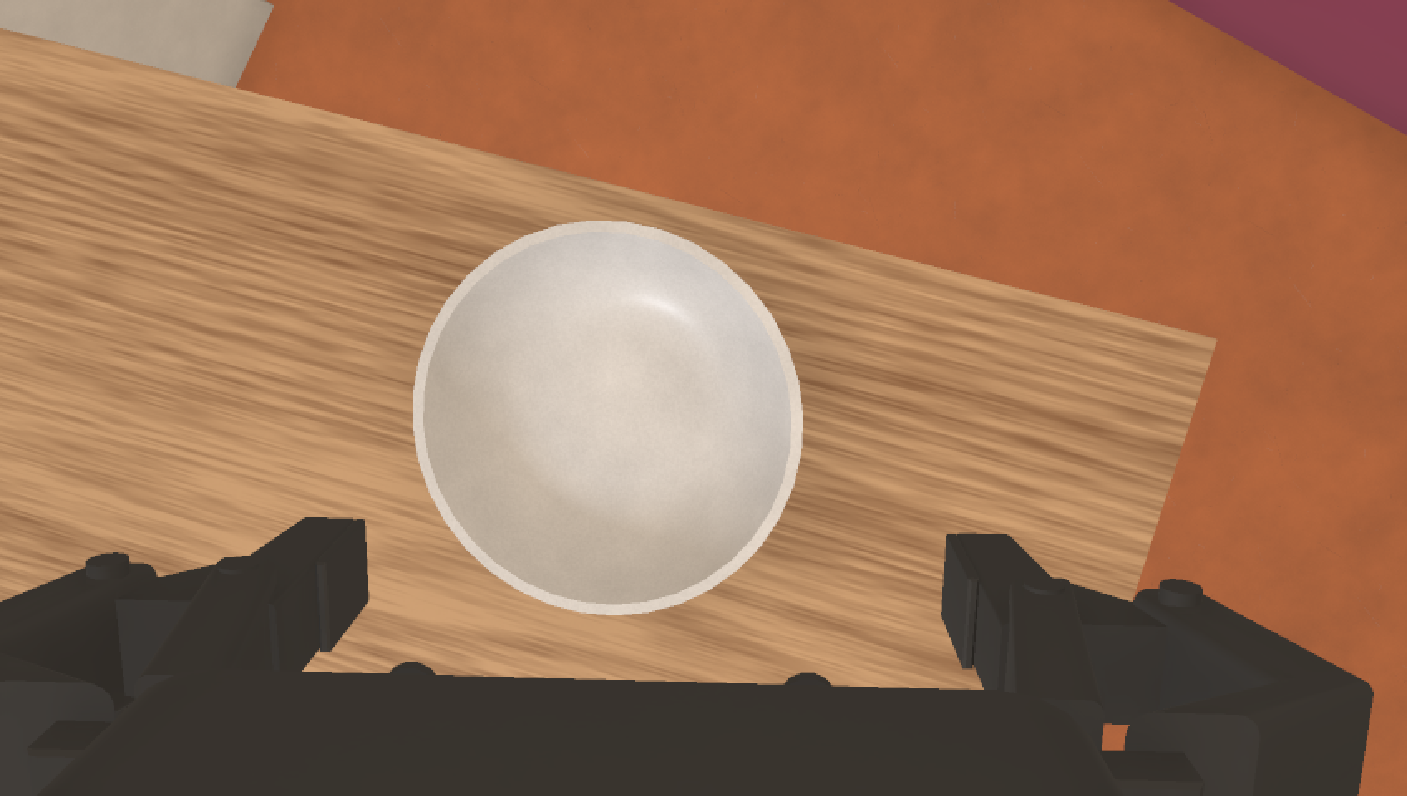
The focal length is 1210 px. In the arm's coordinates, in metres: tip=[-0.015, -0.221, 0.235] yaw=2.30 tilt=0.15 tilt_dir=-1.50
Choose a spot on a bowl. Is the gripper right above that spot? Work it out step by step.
Bowl: at (608, 417)
Spot straight below the gripper: (768, 401)
Gap right in the picture: about -0.047 m
Gap up in the picture: about -0.008 m
Picture right, in the arm's axes = (cos(yaw), sin(yaw)) = (cos(2.30), sin(2.30)) = (-0.666, 0.746)
Picture up, in the arm's axes = (-sin(yaw), cos(yaw)) = (-0.746, -0.666)
Move = gap right * picture right + gap up * picture up = -0.047 * (-0.666, 0.746) + (-0.008) * (-0.746, -0.666) = (0.037, -0.030) m
New position = tip + move = (-0.015, -0.221) + (0.037, -0.030) = (0.022, -0.251) m
Distance to move = sqrt(0.037^2 + (-0.030)^2) = 0.048 m
Lined up (within 0.02 m)? 0.048 >= 0.02, so no
